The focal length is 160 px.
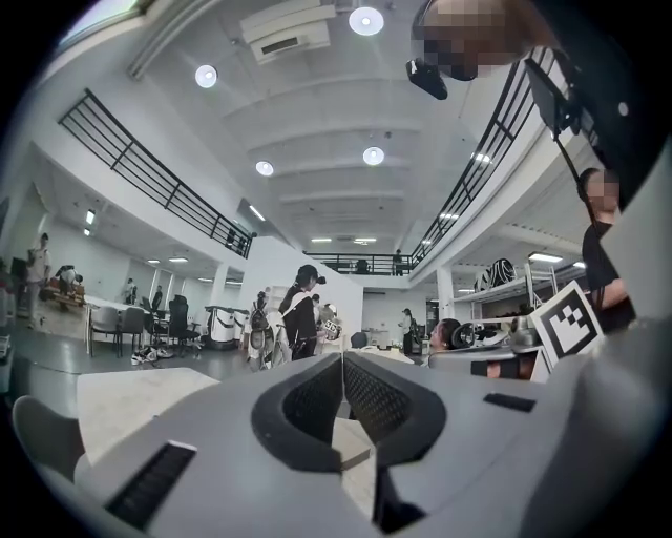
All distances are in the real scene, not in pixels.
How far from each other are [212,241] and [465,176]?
5.857 m

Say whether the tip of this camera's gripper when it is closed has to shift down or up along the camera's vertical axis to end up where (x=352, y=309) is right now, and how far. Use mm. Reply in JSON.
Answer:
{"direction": "down", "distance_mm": 948}

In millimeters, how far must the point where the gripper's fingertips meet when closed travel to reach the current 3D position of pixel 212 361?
3749

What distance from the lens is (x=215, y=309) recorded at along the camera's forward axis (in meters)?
3.189

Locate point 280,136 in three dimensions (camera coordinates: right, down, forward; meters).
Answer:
(-1.686, -3.997, 3.694)

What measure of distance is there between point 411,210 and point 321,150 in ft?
13.123

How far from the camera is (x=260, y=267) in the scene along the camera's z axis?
460.7 cm

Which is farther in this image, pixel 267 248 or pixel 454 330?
pixel 267 248

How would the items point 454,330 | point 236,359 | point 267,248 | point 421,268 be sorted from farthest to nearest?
point 267,248 > point 421,268 > point 236,359 > point 454,330

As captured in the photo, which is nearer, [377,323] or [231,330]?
[231,330]

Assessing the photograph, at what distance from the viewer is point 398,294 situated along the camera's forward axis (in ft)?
17.825

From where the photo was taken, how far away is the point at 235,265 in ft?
14.530

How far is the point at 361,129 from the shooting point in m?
3.435

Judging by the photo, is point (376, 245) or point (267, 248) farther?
point (376, 245)

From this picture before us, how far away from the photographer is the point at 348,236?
8.112 m

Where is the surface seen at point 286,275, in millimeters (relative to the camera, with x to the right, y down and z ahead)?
(-1484, 149, 4409)

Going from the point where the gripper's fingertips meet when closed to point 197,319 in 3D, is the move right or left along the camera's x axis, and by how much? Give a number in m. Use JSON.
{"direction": "left", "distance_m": 3.211}

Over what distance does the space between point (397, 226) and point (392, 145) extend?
144.15 inches

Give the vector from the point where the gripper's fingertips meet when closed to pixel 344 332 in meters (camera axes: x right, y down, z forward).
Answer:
(0.170, 1.495, 3.677)

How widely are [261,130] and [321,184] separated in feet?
8.838

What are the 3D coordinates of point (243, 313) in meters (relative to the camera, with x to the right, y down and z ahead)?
(-2.619, 1.191, 3.913)

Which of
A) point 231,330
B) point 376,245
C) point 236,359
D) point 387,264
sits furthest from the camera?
point 376,245

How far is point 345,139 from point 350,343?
5.567 metres

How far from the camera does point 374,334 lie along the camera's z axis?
17.344 ft

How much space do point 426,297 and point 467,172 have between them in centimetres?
432.5

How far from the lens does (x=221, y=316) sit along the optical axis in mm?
3201

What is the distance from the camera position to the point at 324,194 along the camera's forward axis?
5864 mm
